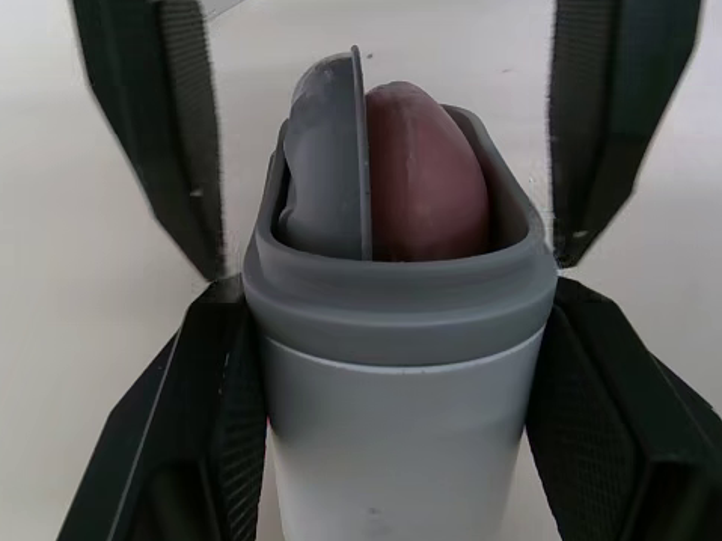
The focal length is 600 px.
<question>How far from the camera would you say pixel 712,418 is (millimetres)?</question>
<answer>It's roughly 64 mm from the lens.</answer>
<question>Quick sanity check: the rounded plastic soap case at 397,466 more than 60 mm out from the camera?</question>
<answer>yep</answer>
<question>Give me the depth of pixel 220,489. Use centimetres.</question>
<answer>About 6.2 cm.</answer>
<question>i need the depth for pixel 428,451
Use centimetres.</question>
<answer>Estimated at 7.8 cm.</answer>
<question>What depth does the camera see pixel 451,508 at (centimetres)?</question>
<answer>The camera is 8.7 cm from pixel 451,508.</answer>
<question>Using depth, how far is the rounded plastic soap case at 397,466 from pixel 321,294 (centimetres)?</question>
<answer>2.7 cm</answer>
